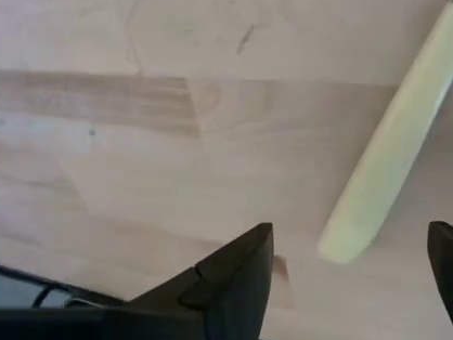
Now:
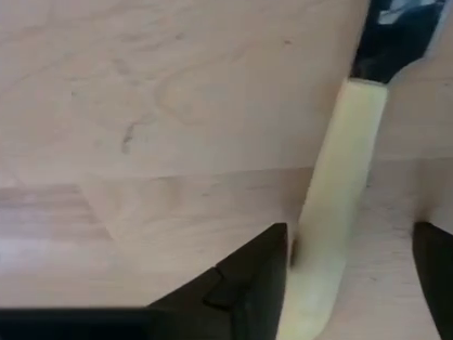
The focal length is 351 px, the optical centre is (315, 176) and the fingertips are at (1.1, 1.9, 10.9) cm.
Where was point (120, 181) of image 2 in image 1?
[226, 79]
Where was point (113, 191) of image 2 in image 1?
[216, 88]
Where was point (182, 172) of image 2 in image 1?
[282, 77]
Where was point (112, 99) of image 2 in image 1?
out of view
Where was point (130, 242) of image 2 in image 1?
[216, 141]
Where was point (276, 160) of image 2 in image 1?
[366, 76]
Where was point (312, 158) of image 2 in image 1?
[399, 79]
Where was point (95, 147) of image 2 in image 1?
[214, 45]
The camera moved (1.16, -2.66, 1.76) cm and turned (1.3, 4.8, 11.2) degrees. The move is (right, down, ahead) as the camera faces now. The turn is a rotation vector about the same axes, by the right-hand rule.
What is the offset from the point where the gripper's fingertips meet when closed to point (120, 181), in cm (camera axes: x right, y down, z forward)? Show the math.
In image 1: (226, 79)
Lens distortion: small
Corrected for the turn = (226, 79) rotated by (-1.3, -4.8, -11.2) degrees = (178, 107)
Parallax in y = 107 - 181 = -74 px
Pixels from centre = 107 - 176 = -69 px
Depth = (focal length · move down - pixels from centre · move ahead) / parallax = (351 · (-2.66) - (-69) · 1.76) / (-74) = (-933.66 - (-121.44)) / (-74) = -812.22 / (-74) = 11.0 cm
Right of the camera = (x - centre x) · depth / focal length = (120 - 315) · 11.0 / 351 = -6.1 cm
Down from the camera = (y - centre y) · depth / focal length = (181 - 176) · 11.0 / 351 = 0.2 cm
From the fingertips = (right, down, depth) - fingertips = (-6.1, 0.2, 11.0) - (1.1, 1.9, 10.9) = (-7.2, -1.7, 0.1) cm
Would closing now pinch that exact spot? no
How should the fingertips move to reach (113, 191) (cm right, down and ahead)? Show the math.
In image 1: (216, 88)
Lens distortion: small
Corrected for the turn = (216, 88) rotated by (-1.3, -4.8, -11.2) degrees = (169, 118)
Parallax in y = 118 - 191 = -73 px
Pixels from centre = 118 - 176 = -58 px
Depth = (focal length · move down - pixels from centre · move ahead) / parallax = (351 · (-2.66) - (-58) · 1.76) / (-73) = (-933.66 - (-102.08)) / (-73) = -831.58 / (-73) = 11.4 cm
Right of the camera = (x - centre x) · depth / focal length = (113 - 315) · 11.4 / 351 = -6.6 cm
Down from the camera = (y - centre y) · depth / focal length = (191 - 176) · 11.4 / 351 = 0.5 cm
From the fingertips = (right, down, depth) - fingertips = (-6.6, 0.5, 11.4) - (1.1, 1.9, 10.9) = (-7.7, -1.4, 0.5) cm
Would closing now pinch that exact spot? no
